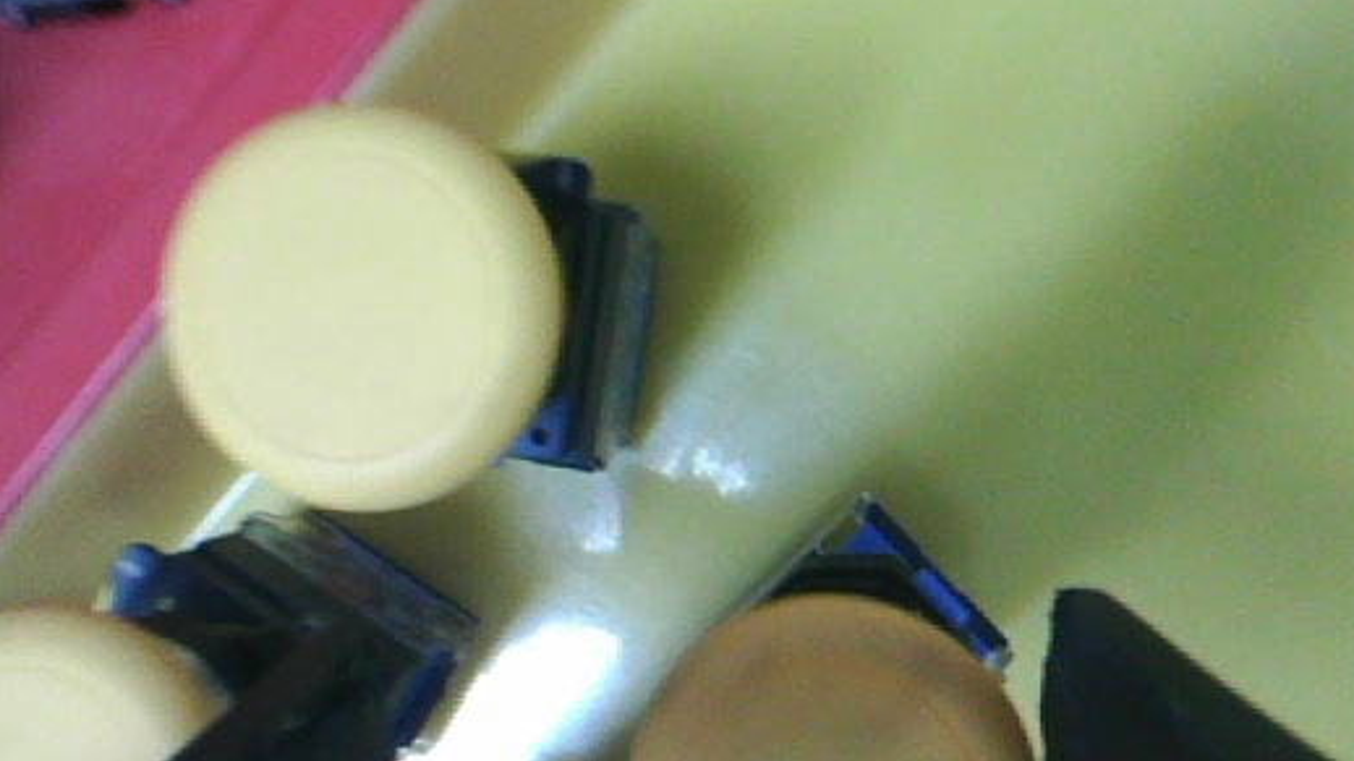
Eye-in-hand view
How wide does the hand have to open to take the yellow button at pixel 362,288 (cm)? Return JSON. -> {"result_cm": 4.0}
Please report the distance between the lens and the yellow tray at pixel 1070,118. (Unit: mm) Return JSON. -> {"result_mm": 184}
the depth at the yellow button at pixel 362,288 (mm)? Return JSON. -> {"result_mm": 122}
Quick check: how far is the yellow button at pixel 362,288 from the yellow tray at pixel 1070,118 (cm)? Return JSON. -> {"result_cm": 10.8}
